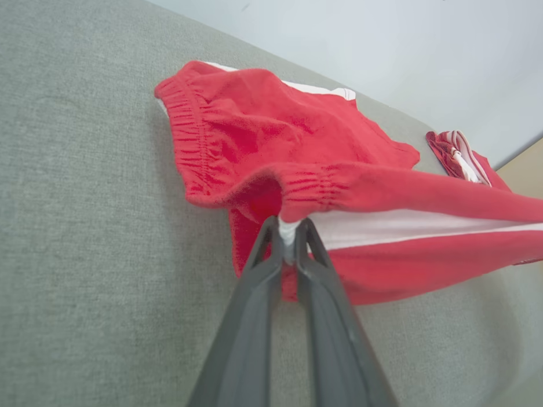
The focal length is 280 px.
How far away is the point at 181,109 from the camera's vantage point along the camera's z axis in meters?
0.183

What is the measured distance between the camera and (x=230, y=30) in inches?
21.86

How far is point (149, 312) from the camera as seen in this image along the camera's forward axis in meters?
0.133

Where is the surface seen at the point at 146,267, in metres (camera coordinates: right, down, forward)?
(-0.064, 0.033, 0.143)

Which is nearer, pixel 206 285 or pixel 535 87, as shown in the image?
pixel 206 285

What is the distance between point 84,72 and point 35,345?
0.568 feet

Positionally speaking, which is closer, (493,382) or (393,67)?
(493,382)

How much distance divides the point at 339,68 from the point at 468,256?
0.631m

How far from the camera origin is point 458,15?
0.636m

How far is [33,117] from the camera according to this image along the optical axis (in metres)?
0.156

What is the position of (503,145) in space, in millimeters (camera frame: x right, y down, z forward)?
(944, -238, 1093)

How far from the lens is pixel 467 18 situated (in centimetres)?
64.8

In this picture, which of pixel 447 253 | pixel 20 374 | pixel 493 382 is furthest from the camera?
pixel 493 382

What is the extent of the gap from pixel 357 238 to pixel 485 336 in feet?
0.814

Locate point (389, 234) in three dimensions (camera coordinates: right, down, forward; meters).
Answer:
(0.059, 0.015, 0.138)

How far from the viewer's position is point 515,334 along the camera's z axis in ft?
0.982

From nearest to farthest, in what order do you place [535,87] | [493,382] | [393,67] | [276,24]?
1. [493,382]
2. [276,24]
3. [393,67]
4. [535,87]

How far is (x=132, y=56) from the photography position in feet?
0.753

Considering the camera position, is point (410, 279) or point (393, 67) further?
point (393, 67)

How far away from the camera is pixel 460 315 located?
0.840 ft

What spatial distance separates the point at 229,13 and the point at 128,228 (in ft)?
1.750

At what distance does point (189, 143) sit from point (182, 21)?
24.4 cm

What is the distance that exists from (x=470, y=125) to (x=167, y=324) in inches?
45.48
